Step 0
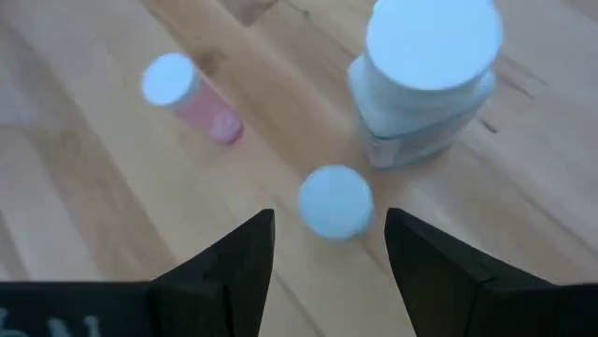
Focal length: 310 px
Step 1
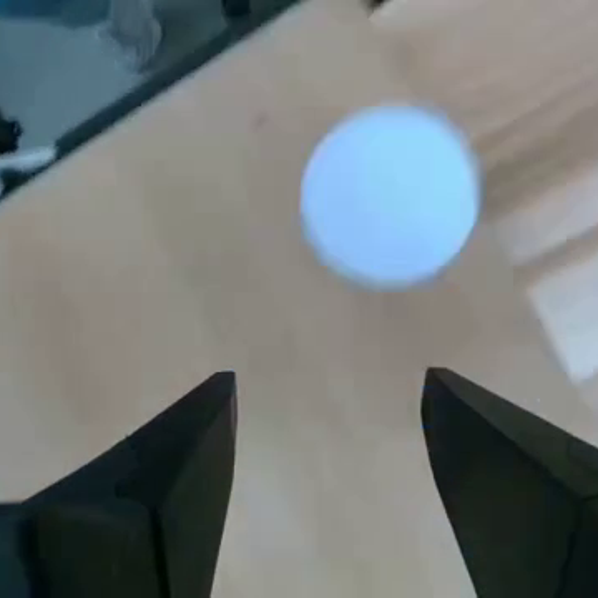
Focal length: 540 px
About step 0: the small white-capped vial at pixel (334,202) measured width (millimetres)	27
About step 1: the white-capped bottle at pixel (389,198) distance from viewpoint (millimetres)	80
